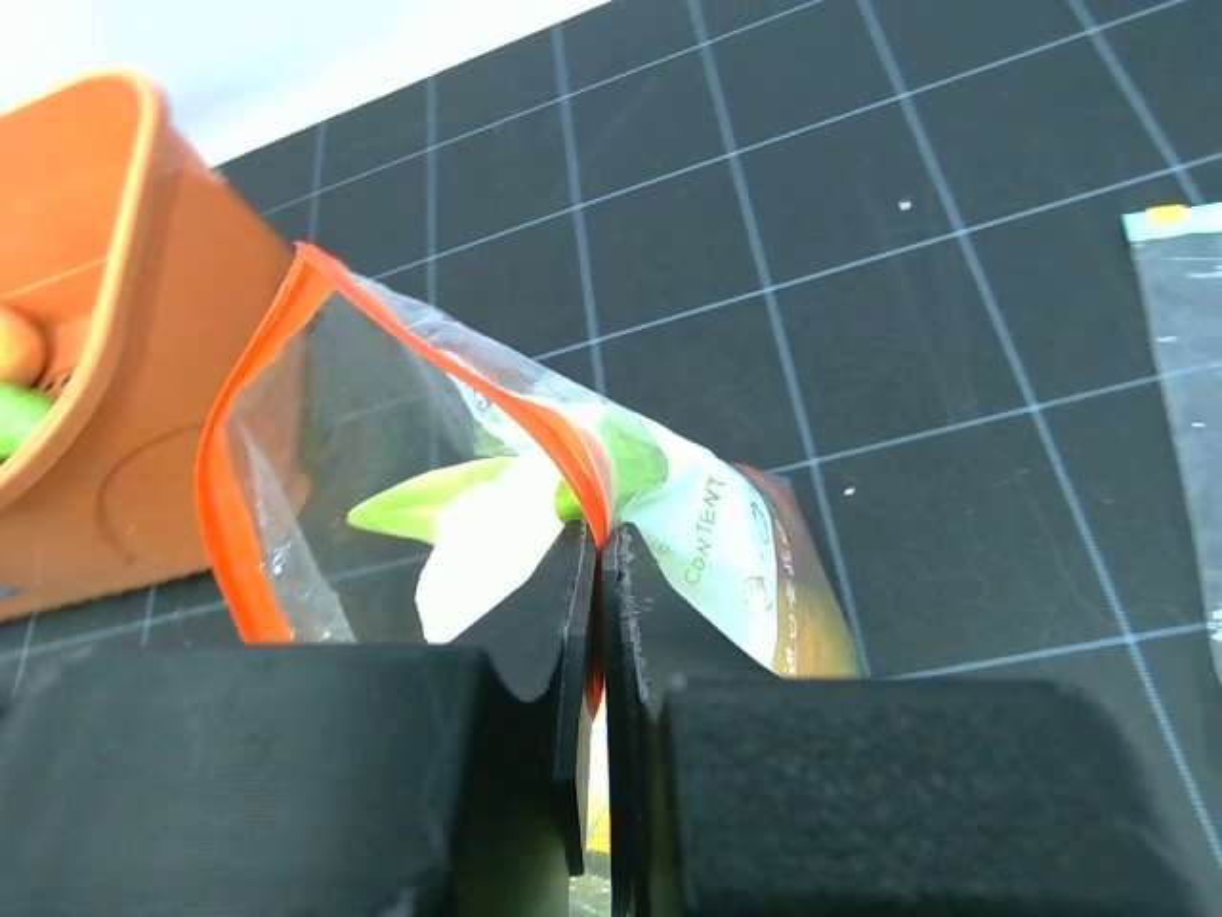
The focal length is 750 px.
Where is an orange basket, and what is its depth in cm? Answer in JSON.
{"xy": [142, 266], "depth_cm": 35.2}
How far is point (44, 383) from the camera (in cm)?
56.8
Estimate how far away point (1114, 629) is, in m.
0.303
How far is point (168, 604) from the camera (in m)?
0.470
